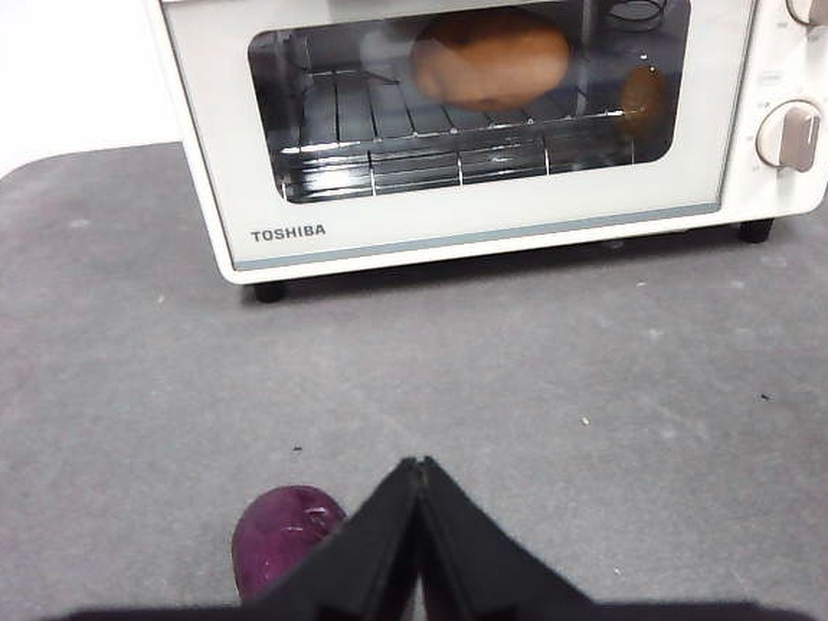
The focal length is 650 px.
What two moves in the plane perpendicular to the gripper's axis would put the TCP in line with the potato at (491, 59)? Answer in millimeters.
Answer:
Right by 37 millimeters and up by 91 millimeters.
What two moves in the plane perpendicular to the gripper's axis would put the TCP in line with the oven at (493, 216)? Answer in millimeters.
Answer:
Right by 43 millimeters and up by 8 millimeters.
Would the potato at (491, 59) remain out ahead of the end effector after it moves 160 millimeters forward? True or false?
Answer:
True.
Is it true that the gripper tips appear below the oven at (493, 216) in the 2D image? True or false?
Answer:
True.
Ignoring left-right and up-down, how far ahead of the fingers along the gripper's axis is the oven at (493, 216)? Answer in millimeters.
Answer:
About 279 millimeters.
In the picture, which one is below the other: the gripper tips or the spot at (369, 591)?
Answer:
The spot at (369, 591).
